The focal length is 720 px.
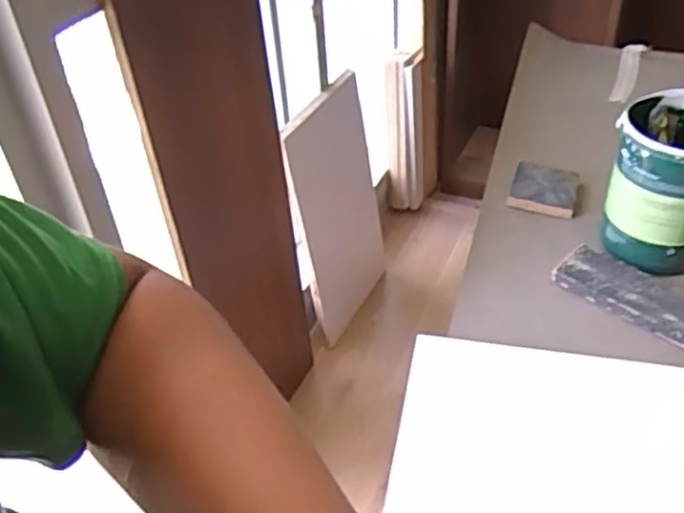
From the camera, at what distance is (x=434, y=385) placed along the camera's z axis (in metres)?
0.958

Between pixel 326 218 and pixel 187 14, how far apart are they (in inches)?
28.60

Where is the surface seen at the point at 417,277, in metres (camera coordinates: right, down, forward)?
(0.212, 0.061, 2.007)

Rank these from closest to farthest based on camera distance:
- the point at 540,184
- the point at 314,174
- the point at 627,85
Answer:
the point at 540,184 < the point at 627,85 < the point at 314,174

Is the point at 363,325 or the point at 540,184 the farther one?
the point at 363,325

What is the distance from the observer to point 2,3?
81.8 cm

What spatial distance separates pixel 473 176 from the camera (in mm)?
2231

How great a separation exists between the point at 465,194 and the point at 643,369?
52.65 inches

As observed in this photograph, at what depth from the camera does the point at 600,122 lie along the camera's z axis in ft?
4.809

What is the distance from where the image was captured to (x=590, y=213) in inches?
46.44

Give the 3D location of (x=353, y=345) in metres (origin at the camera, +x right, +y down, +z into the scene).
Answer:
(0.030, 0.225, 1.810)

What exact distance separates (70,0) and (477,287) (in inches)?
27.18

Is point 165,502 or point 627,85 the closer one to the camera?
point 165,502

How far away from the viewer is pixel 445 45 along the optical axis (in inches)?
81.43

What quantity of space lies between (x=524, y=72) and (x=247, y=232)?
0.678 meters

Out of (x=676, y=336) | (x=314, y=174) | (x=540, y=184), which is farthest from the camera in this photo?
(x=314, y=174)

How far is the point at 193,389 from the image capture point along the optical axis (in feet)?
1.079

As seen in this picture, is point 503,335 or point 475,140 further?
point 475,140

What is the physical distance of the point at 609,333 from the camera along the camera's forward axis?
998 millimetres

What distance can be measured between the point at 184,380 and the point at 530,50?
142.3 cm

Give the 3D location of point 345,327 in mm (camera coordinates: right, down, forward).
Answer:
(11, 182, 1842)

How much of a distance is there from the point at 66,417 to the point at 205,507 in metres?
0.081

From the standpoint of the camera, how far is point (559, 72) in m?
1.539
